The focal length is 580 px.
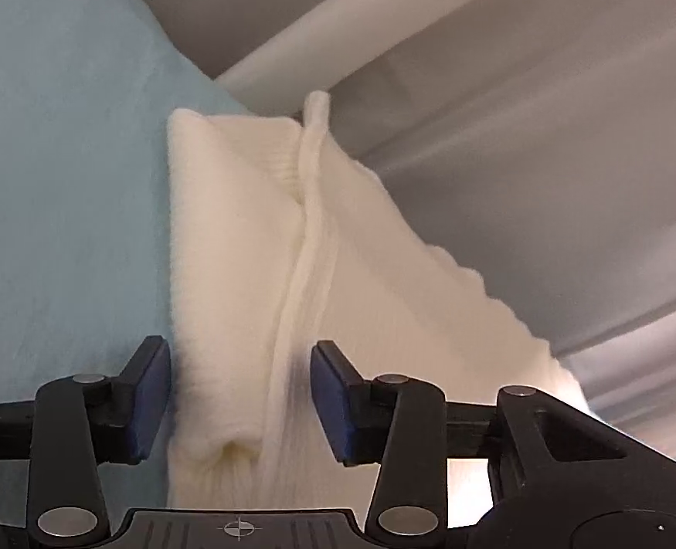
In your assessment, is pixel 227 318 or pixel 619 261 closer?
pixel 227 318

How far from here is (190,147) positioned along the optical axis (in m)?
0.202

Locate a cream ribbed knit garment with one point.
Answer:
(359,261)

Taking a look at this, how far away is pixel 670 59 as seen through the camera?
0.334 meters

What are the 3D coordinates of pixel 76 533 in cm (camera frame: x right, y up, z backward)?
(-2.9, -3.2, -5.8)

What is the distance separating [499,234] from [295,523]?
0.434 meters

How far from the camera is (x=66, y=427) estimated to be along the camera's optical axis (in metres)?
0.080

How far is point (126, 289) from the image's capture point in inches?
6.51

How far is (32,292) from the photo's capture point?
0.138m

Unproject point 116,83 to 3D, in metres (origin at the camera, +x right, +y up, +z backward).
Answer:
(-0.085, 0.074, -0.203)

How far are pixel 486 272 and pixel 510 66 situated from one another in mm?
207

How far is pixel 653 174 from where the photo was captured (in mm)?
418

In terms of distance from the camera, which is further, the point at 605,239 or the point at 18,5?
the point at 605,239

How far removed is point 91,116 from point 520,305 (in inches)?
18.02

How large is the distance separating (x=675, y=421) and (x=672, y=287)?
1.299ft

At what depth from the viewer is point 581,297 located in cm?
54.0

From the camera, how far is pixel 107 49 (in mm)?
208

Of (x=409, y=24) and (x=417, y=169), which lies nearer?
(x=409, y=24)
